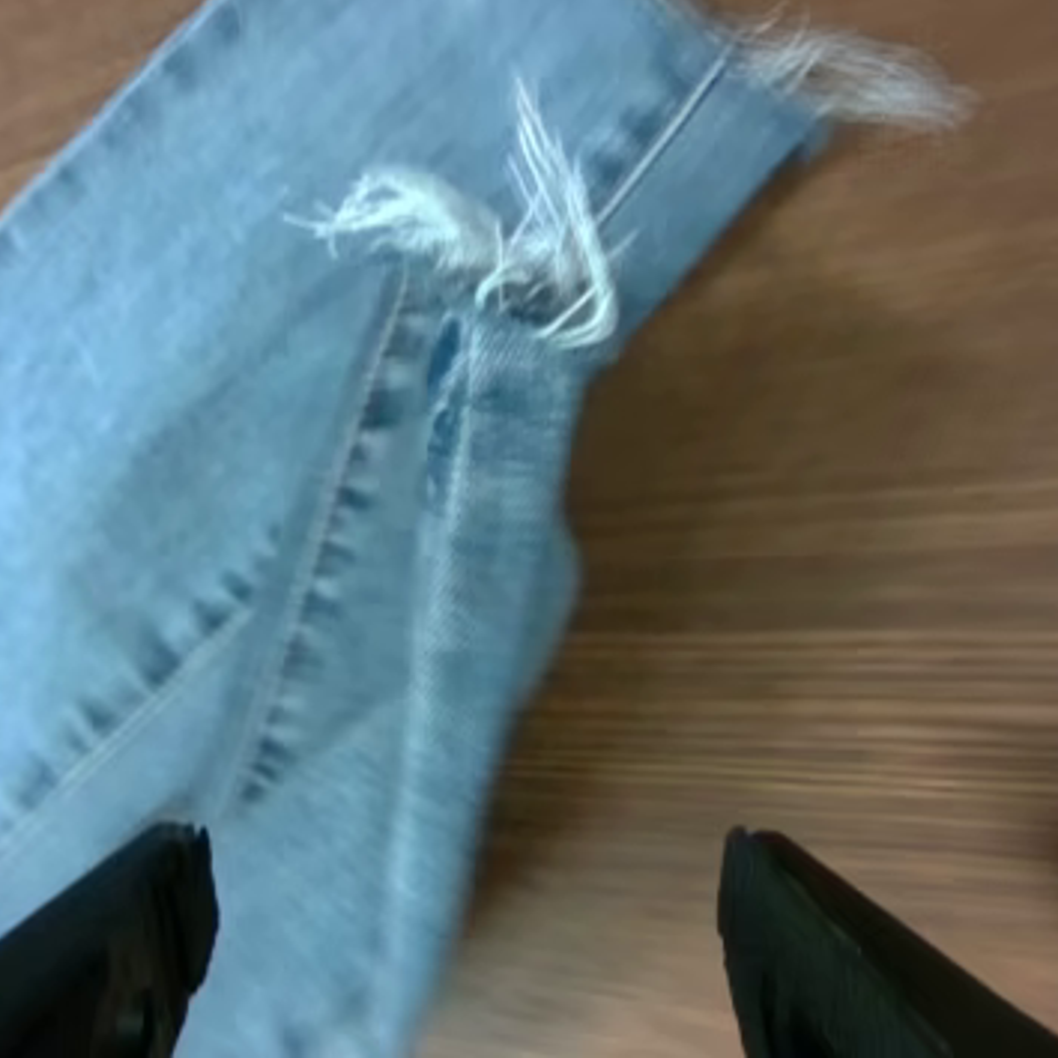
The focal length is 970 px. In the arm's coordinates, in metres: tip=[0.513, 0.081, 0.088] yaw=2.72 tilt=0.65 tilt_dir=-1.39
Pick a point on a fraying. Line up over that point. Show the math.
Fraying: at (856, 76)
Spot straight below the gripper: (667, 747)
Gap right in the image ~ 0.037 m
Gap up in the image ~ 0.123 m
Image right, in the arm's axes = (cos(yaw), sin(yaw)) = (cos(2.72), sin(2.72)) = (-0.912, 0.409)
Image up, in the arm's axes = (-sin(yaw), cos(yaw)) = (-0.409, -0.912)
Move = gap right * image right + gap up * image up = 0.037 * (-0.912, 0.409) + 0.123 * (-0.409, -0.912) = (-0.084, -0.097) m
Goal = tip + move = (0.513, 0.081) + (-0.084, -0.097) = (0.429, -0.016) m
Length of the move = sqrt((-0.084)**2 + (-0.097)**2) = 0.128 m
Lined up before the move (within 0.02 m)? 0.128 >= 0.02, so no
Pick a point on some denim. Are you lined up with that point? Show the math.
Denim: at (138, 581)
Spot straight below the gripper: (667, 747)
Gap right in the image ~ -0.130 m
Gap up in the image ~ 0.031 m
Image right, in the arm's axes = (cos(yaw), sin(yaw)) = (cos(2.72), sin(2.72)) = (-0.912, 0.409)
Image up, in the arm's axes = (-sin(yaw), cos(yaw)) = (-0.409, -0.912)
Move = gap right * image right + gap up * image up = -0.130 * (-0.912, 0.409) + 0.031 * (-0.409, -0.912) = (0.106, -0.081) m
Goal = tip + move = (0.513, 0.081) + (0.106, -0.081) = (0.619, 0.000) m
Length of the move = sqrt(0.106**2 + (-0.081)**2) = 0.133 m
Lined up (within 0.02 m)? 0.133 >= 0.02, so no
